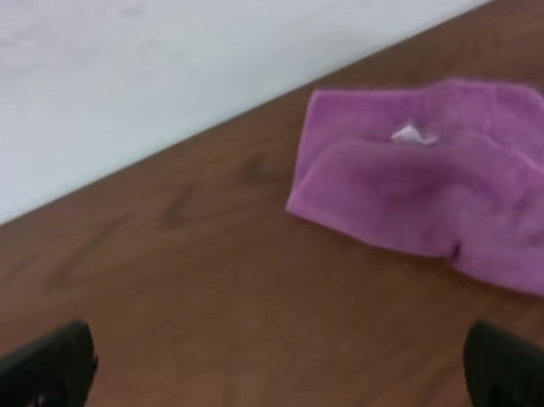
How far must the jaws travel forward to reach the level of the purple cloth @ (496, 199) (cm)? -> Around 19.1 cm forward.
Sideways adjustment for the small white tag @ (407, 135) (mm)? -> Something like 110 mm right.
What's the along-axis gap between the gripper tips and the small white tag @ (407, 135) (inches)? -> 9.6 in ahead.
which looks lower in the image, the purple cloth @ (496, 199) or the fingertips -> In the image, the fingertips appear lower than the purple cloth @ (496, 199).
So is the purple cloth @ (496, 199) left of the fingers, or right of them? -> Right.
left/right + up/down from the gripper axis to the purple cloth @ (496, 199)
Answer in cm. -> It's 16.4 cm right and 3.9 cm down in the gripper's frame.
